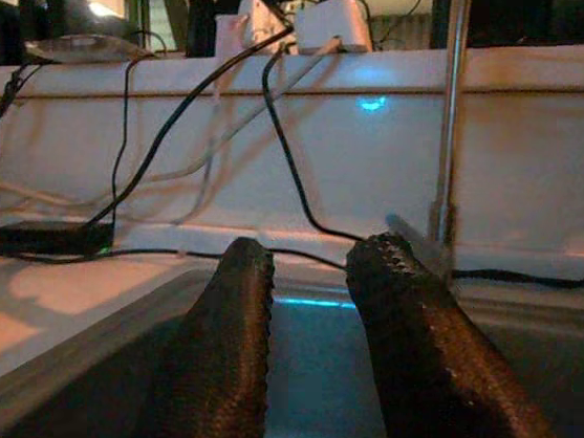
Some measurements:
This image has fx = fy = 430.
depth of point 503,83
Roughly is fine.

39 centimeters

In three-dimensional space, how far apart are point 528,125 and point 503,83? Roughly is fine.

5 centimeters

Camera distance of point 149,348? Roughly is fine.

34 centimeters

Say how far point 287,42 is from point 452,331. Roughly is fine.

44 centimeters

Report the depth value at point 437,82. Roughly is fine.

40 centimeters

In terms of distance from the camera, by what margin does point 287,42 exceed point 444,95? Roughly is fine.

7 centimeters

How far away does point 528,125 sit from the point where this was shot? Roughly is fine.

40 centimeters

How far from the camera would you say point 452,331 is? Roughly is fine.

7 centimeters

